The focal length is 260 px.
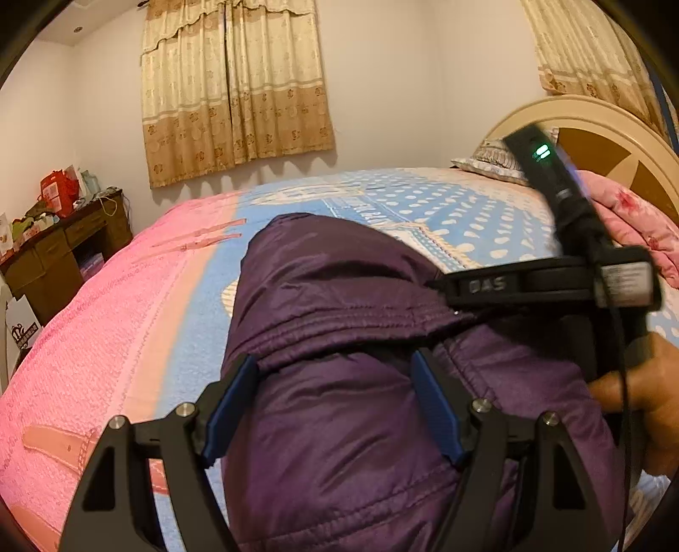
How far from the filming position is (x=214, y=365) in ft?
0.751

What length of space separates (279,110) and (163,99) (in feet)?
3.098

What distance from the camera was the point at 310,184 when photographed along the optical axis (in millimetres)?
1004

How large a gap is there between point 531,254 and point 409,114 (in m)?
2.003

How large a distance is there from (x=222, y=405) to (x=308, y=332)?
6.5 cm

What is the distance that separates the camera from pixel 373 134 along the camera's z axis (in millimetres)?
1821

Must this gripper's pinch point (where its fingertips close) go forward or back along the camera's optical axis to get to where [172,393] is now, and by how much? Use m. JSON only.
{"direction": "forward", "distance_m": 0.068}

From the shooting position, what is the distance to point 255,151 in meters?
1.658

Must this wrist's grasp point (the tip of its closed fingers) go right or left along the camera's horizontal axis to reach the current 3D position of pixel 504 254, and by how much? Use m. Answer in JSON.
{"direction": "right", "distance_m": 0.289}

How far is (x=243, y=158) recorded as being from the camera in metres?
1.658

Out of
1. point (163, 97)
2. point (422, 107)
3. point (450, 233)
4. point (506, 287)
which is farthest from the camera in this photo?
point (422, 107)

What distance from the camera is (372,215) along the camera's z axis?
583 mm

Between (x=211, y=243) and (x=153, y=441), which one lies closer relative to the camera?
(x=153, y=441)

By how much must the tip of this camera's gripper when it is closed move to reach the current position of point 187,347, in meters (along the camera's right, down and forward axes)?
(-0.163, 0.030, 0.125)

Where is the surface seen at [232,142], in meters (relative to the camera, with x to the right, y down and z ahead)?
(-0.730, -1.071, 1.580)

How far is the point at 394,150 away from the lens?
1.915 meters

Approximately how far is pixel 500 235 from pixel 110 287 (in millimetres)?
818

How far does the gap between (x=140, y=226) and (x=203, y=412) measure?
2.357 m

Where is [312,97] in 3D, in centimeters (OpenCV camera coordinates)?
(-14.6, -140.6, 153.9)

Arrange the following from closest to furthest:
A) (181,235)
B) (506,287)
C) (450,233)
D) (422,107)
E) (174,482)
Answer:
(174,482) < (506,287) < (450,233) < (181,235) < (422,107)

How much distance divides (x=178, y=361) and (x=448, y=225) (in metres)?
0.526

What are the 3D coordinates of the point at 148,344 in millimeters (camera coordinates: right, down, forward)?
(-229, 68, 260)

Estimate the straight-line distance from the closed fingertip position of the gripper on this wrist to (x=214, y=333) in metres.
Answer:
0.196

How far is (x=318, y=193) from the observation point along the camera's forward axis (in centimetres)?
83.4

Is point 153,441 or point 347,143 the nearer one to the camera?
point 153,441

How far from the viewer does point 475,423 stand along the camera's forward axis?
67 millimetres

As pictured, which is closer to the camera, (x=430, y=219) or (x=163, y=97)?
(x=430, y=219)
